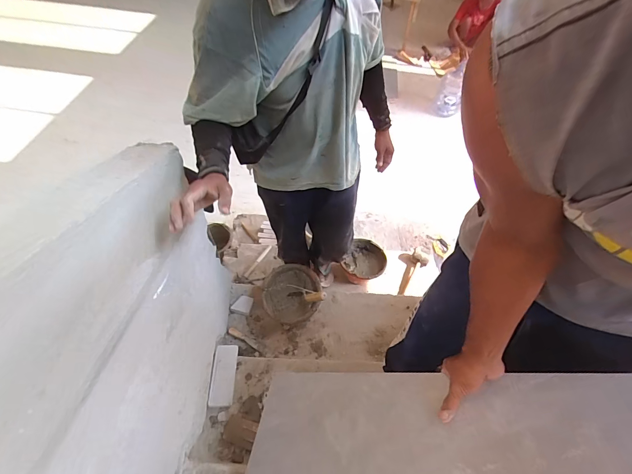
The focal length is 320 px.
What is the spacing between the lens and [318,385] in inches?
29.77

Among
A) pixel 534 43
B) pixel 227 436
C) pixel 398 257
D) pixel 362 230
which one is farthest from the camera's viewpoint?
pixel 362 230

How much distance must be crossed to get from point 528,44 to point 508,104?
30 mm

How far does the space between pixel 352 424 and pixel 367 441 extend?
0.153ft

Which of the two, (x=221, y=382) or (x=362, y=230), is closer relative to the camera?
(x=221, y=382)

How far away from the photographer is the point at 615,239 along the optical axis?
0.218 metres

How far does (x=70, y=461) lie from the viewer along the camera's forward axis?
0.388 meters

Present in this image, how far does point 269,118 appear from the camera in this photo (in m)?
0.831

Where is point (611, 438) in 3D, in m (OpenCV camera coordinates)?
(0.401, 0.274, 0.432)

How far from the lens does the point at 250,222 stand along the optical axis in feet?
6.962

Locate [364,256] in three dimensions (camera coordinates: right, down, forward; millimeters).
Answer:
(257, 103, 1700)

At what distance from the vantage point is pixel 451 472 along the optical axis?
1.685ft

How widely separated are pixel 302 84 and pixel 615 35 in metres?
0.676

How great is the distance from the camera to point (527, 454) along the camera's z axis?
475 millimetres

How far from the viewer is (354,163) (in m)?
1.037

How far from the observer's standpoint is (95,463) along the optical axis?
43.3cm

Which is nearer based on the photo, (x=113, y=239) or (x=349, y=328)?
(x=113, y=239)

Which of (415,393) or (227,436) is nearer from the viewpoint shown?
(415,393)

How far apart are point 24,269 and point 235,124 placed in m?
0.574

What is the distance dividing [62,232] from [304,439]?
0.622 m

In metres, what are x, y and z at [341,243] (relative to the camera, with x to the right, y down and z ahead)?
(0.097, 0.025, 1.211)

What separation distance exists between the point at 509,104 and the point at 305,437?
2.459 feet

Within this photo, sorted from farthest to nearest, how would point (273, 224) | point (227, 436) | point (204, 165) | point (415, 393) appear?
point (273, 224) → point (227, 436) → point (204, 165) → point (415, 393)
